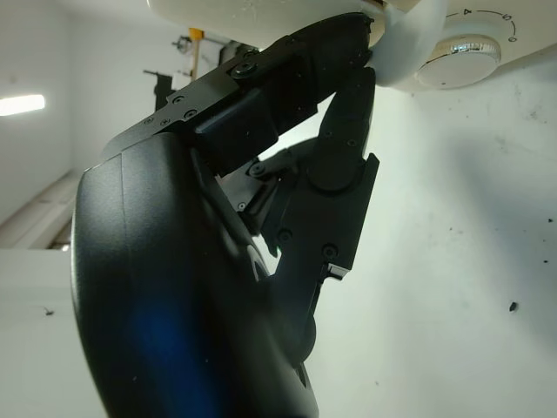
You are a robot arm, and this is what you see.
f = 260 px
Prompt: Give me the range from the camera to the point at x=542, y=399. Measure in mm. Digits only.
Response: 80

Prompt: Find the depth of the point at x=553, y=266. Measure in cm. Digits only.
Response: 8.0

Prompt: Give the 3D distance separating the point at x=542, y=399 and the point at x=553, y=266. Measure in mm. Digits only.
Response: 45

